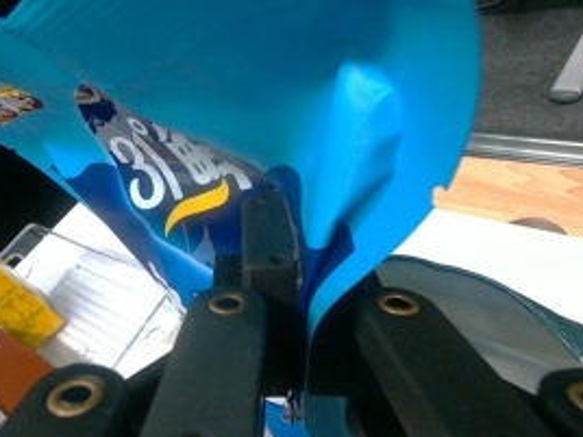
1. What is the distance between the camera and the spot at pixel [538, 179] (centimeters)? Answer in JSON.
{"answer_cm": 42.3}
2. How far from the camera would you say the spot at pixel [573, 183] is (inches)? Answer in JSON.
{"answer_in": 16.1}
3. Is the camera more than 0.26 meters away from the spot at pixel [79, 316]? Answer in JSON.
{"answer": true}
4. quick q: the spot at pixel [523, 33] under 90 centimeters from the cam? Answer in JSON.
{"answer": false}
